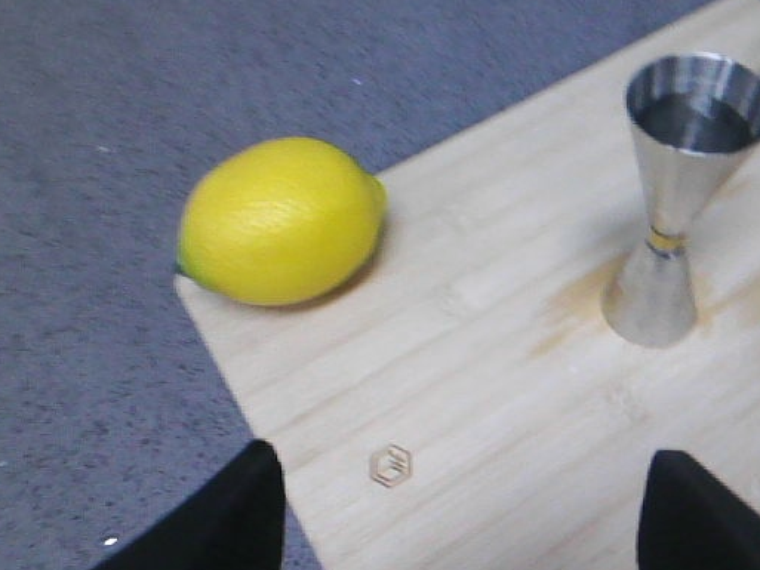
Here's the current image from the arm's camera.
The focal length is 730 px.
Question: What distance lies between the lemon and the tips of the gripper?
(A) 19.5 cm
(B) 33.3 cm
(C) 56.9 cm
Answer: A

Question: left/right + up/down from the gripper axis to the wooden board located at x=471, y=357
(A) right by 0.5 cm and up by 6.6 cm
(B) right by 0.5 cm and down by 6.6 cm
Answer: B

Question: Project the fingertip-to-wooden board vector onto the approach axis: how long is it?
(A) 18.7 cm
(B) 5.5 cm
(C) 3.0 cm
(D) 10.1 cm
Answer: A

